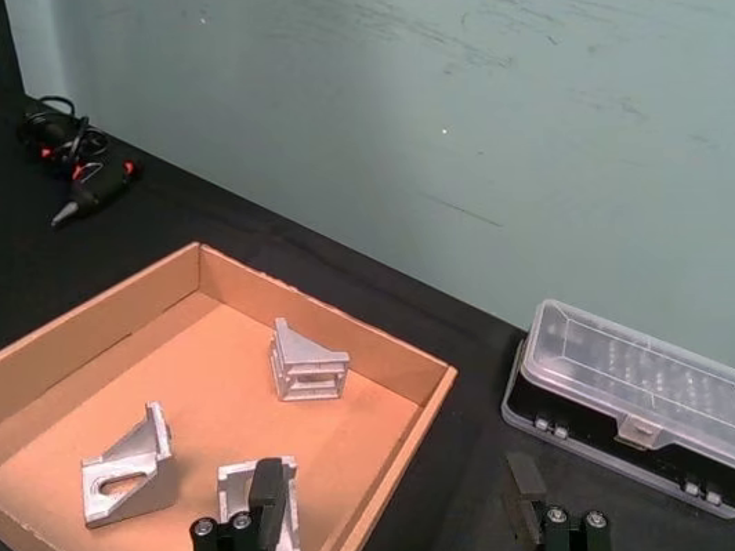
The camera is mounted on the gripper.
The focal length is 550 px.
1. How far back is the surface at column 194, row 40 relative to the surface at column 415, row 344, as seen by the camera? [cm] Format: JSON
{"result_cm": 41}
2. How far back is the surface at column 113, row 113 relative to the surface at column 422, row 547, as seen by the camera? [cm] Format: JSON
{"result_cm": 69}
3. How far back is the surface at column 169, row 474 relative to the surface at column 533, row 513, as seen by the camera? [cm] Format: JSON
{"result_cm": 10}
